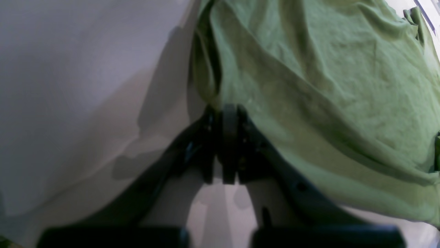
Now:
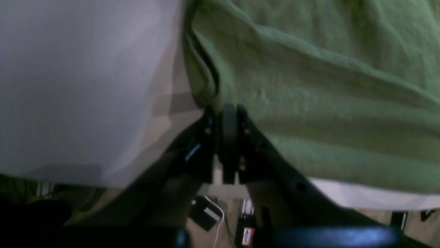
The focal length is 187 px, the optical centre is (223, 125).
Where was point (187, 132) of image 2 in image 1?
on the gripper
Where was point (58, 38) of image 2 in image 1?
[32, 78]
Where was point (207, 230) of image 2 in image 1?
out of view
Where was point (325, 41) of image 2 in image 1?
[284, 123]
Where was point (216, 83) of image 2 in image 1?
moved
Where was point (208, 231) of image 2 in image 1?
out of view
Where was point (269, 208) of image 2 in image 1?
on the gripper
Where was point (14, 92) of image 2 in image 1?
out of view
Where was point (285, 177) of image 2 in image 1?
on the gripper
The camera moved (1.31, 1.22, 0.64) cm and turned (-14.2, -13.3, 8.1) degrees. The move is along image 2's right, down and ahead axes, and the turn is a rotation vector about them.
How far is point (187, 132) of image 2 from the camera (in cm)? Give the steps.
In image 1: it moves with the camera, so can't triangulate
Estimated depth ~ 9.2 cm
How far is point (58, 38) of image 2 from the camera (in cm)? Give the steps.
In image 1: (32, 78)
Lens distortion: too large to triangulate
Estimated depth ~ 10.9 cm
